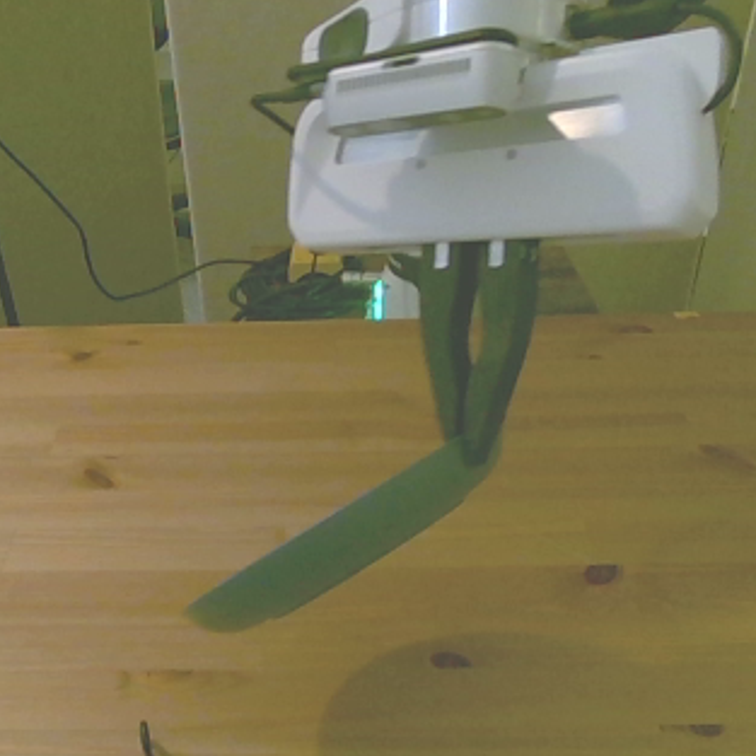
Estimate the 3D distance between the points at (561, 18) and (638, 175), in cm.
7.8
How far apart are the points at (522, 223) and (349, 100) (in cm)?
10.8
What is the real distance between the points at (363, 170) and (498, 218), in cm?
7.7
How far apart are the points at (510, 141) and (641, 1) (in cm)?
14.7
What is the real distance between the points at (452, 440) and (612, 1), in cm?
24.7
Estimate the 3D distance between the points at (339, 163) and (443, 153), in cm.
5.8
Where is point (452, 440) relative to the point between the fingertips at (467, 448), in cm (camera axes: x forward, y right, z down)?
-0.7, -0.8, -0.4
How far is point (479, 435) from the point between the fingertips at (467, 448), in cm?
1.5
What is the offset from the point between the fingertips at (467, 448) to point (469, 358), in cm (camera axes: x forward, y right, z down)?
-1.3, -0.1, -4.1
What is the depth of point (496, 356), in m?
0.414
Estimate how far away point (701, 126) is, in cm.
35.8
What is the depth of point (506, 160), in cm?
40.2
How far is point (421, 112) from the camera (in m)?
0.428
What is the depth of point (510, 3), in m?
0.383
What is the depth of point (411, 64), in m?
0.424
